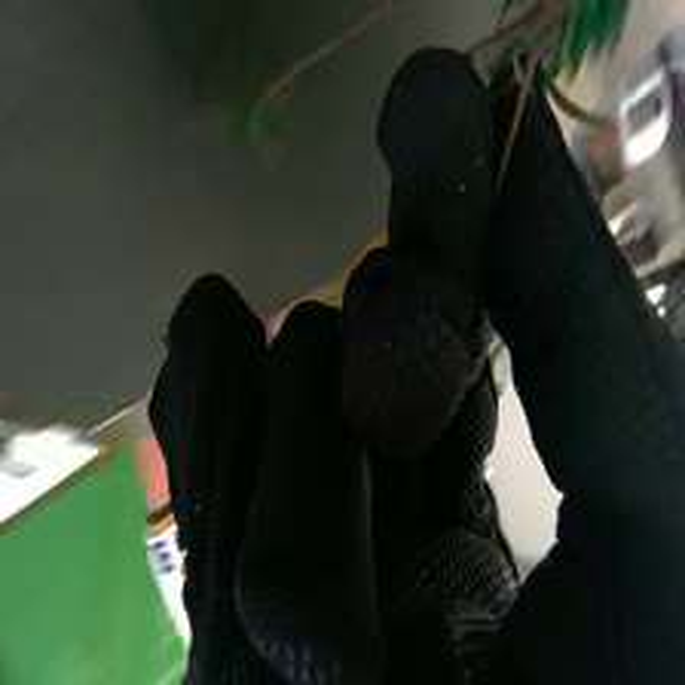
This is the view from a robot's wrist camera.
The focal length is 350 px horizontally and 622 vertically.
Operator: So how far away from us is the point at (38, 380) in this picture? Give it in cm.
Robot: 19.7 cm.
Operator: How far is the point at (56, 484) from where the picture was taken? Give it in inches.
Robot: Its depth is about 12.9 in.
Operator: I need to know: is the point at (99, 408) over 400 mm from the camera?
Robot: no
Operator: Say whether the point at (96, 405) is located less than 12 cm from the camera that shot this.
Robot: no
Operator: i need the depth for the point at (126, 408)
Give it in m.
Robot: Close to 0.287 m.
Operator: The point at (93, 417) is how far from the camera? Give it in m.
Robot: Roughly 0.263 m from the viewpoint.
